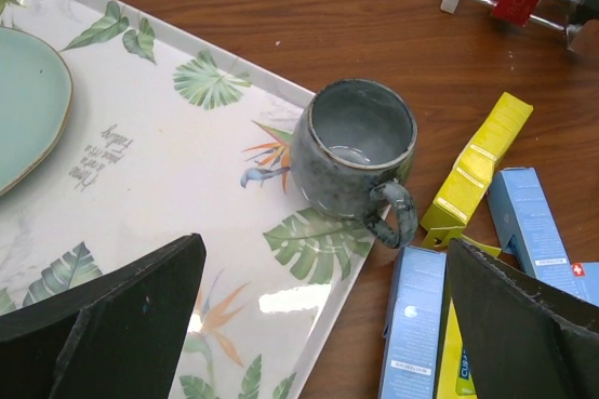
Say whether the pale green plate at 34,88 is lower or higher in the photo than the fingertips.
In the photo, the pale green plate at 34,88 appears higher than the fingertips.
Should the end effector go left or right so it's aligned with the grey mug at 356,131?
Right for the grey mug at 356,131.
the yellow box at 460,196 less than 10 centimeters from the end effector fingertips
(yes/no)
No.
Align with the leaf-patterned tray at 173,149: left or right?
Left, judging by the image.
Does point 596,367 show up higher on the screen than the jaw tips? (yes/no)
No.
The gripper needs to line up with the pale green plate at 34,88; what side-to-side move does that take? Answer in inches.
10.3 inches to the left, roughly.
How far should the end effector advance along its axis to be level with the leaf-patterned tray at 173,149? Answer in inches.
Approximately 7.1 inches.
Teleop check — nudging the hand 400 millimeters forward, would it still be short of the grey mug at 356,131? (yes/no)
No.
